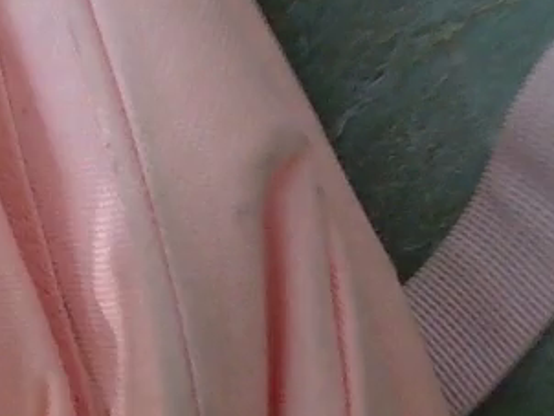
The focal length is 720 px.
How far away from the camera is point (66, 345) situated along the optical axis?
0.351 feet

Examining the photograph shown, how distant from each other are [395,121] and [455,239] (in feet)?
0.091

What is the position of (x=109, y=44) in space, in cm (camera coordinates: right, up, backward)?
(-2.3, 2.2, -10.3)

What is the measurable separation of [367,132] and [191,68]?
0.188ft

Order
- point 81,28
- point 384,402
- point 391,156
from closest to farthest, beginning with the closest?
1. point 384,402
2. point 81,28
3. point 391,156

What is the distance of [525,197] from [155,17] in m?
0.069

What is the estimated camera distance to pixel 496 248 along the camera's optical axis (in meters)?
0.126

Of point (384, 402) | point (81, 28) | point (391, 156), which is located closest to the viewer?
point (384, 402)

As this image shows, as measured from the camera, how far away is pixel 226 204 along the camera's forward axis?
93mm

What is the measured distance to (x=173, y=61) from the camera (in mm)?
100

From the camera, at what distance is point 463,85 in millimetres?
135

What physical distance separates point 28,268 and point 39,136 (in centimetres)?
2.1

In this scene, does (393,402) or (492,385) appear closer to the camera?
(393,402)

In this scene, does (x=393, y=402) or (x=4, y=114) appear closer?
(x=393, y=402)

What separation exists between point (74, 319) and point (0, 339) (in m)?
0.010

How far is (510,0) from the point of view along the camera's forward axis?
131mm

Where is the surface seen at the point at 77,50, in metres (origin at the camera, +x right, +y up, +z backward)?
(-0.029, 0.023, -0.108)

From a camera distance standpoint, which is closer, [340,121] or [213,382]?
[213,382]

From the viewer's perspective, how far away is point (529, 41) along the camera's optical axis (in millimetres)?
128

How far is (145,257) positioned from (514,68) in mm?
77

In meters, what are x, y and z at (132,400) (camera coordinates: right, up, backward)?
(-0.018, -0.024, -0.089)

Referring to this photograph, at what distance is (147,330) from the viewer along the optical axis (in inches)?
3.51

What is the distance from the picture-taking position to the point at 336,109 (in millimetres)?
154
